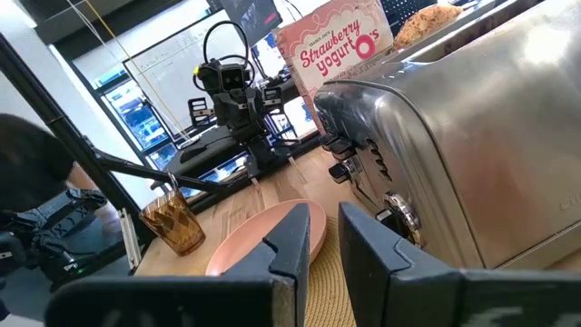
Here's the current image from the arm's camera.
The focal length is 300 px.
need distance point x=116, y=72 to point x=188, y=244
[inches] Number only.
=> 143.1
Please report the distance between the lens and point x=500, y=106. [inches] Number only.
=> 7.8
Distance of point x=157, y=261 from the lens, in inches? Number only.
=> 24.6
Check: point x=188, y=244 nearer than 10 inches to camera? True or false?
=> false
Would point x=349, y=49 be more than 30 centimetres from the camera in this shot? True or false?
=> true
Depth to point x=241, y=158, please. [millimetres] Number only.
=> 1083
